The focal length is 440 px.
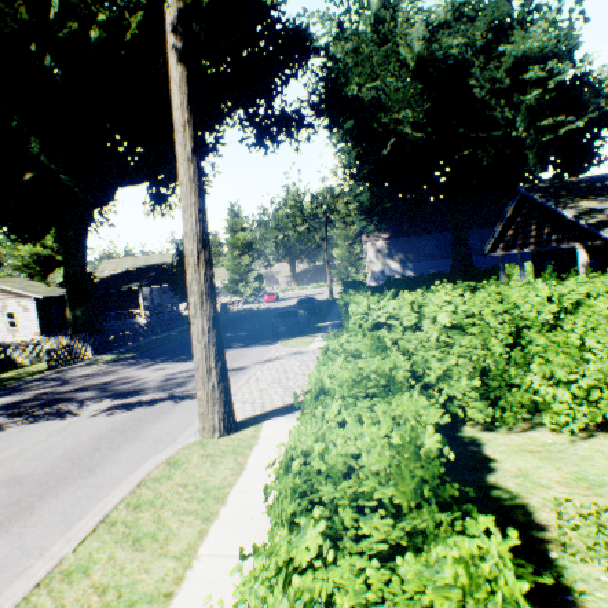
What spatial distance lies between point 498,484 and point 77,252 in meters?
28.7

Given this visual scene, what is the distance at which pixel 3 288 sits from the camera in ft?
120

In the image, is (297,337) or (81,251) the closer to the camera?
(297,337)

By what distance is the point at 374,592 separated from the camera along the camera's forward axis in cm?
201

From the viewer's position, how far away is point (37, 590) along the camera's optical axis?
5.27 m

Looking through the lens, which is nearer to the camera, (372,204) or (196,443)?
(196,443)

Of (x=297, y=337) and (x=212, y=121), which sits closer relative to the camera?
(x=297, y=337)

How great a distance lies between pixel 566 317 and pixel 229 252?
61.0 m

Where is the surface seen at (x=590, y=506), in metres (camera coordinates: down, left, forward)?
(2.80, -3.91, 6.46)

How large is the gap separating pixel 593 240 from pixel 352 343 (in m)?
8.45

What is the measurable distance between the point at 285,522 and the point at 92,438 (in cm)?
1005

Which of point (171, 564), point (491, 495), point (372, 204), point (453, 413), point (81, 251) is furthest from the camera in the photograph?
point (372, 204)

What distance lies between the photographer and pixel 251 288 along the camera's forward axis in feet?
219

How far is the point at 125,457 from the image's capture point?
31.7ft

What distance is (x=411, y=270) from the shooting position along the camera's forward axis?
56.6 meters

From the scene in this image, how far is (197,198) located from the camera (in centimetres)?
1012

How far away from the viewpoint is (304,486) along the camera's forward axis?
134 inches

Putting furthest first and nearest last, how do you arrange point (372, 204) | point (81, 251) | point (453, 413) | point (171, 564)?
point (372, 204), point (81, 251), point (453, 413), point (171, 564)

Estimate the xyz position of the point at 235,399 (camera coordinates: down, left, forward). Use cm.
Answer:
(298, 218, 1360)

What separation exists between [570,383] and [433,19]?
3664 cm

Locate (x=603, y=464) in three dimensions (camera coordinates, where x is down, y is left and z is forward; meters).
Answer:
(2.61, -4.83, 7.65)

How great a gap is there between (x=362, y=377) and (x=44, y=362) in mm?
28084

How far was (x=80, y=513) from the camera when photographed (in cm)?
735
